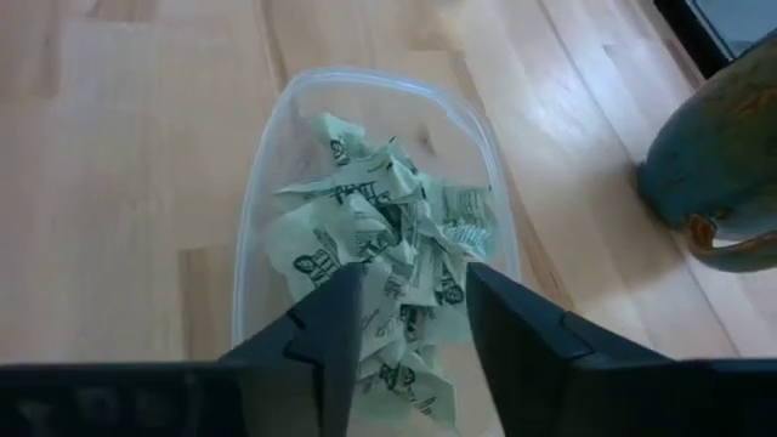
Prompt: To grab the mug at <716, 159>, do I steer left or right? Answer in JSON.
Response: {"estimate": "right"}

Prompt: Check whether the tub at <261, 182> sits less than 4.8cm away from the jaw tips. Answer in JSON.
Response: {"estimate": false}

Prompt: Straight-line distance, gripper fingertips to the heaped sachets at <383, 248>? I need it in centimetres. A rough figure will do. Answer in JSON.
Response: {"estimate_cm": 4}

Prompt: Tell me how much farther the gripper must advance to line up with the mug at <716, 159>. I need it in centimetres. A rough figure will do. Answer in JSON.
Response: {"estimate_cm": 10}

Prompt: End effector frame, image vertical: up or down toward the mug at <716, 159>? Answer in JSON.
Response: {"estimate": "up"}

